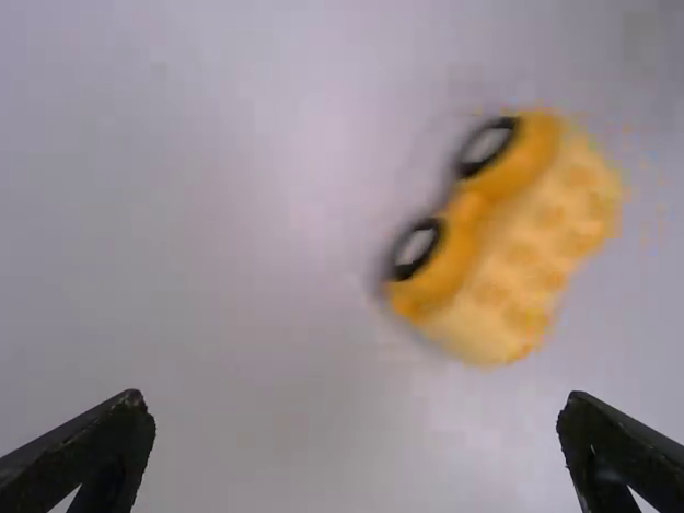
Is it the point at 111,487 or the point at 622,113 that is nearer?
the point at 111,487

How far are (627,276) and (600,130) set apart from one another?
7.1 centimetres

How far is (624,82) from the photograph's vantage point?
18.2 centimetres

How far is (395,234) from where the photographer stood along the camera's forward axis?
0.172m

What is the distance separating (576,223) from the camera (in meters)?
0.166

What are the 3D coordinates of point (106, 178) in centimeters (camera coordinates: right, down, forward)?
(-8.0, -2.6, 14.6)

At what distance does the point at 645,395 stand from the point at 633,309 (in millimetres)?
51

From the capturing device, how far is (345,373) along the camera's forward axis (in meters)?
0.177

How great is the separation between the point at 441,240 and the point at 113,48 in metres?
0.132

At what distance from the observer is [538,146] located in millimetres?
164

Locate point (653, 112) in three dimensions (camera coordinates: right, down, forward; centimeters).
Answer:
(14.1, -6.5, 18.8)

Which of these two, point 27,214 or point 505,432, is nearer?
point 27,214

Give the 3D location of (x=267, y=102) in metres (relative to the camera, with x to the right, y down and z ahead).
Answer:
(-0.026, -0.055, 0.153)

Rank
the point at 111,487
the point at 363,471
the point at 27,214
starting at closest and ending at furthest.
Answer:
the point at 111,487, the point at 27,214, the point at 363,471

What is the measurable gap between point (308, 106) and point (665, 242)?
0.183 meters

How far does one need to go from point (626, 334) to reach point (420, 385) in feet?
0.363

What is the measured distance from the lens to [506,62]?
16.9 cm

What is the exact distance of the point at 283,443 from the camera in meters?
0.177

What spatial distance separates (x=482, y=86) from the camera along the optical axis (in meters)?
0.169

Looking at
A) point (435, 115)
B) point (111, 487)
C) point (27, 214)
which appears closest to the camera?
point (111, 487)

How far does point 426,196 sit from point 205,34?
9.9 centimetres

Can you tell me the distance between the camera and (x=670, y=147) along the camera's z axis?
193mm

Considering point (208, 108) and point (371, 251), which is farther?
point (371, 251)
